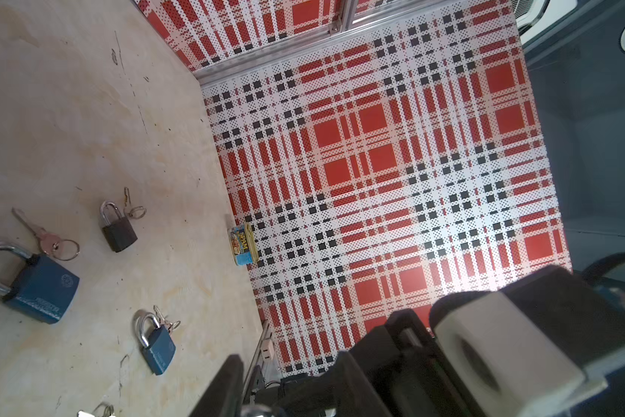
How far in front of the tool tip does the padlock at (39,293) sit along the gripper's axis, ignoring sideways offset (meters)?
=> 0.080
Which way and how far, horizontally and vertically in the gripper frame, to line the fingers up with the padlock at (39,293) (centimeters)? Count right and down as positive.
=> (-17.4, 3.5)
